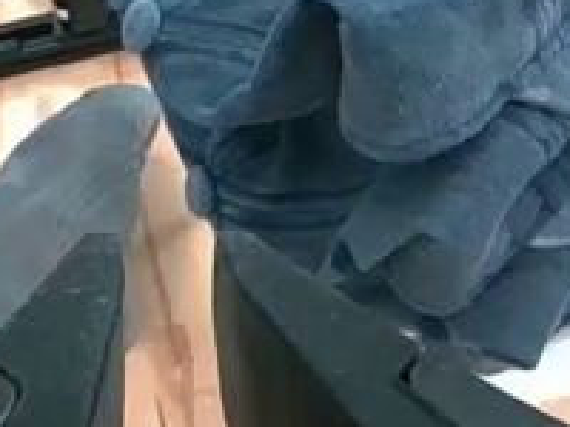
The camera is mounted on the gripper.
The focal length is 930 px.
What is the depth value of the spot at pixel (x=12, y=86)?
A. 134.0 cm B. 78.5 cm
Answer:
B. 78.5 cm
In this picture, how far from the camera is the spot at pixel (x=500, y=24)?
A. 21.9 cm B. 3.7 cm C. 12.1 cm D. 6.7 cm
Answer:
A. 21.9 cm
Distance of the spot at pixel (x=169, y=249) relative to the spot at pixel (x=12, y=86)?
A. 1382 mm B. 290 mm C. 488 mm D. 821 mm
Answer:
B. 290 mm
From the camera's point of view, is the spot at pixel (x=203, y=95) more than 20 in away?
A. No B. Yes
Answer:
A. No
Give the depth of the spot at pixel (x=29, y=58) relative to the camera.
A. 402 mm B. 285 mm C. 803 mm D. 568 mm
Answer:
C. 803 mm
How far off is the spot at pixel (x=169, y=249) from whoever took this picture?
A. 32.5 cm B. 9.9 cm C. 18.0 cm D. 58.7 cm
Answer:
D. 58.7 cm
